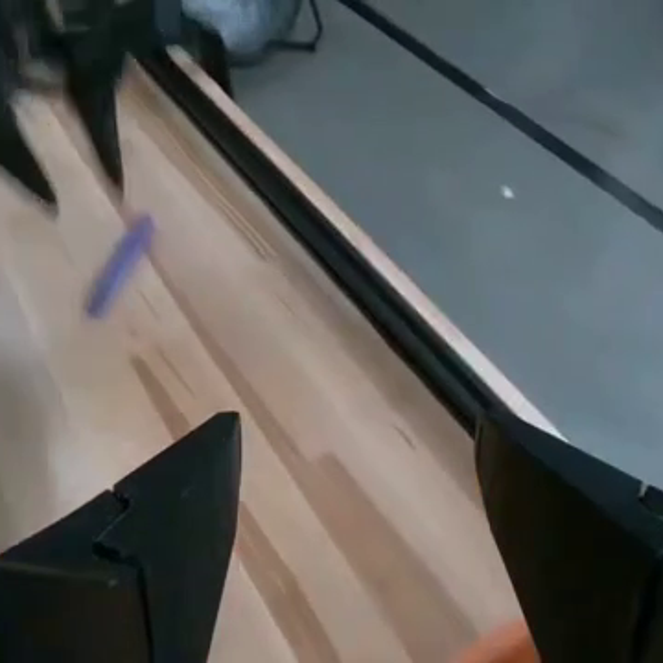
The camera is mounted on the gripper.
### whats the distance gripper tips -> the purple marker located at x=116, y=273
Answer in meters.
0.332

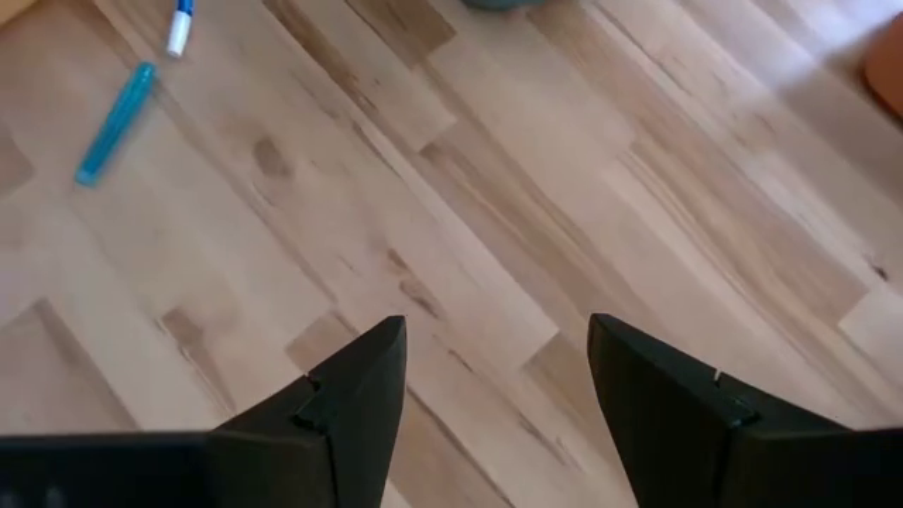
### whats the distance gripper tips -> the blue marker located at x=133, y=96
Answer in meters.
0.313

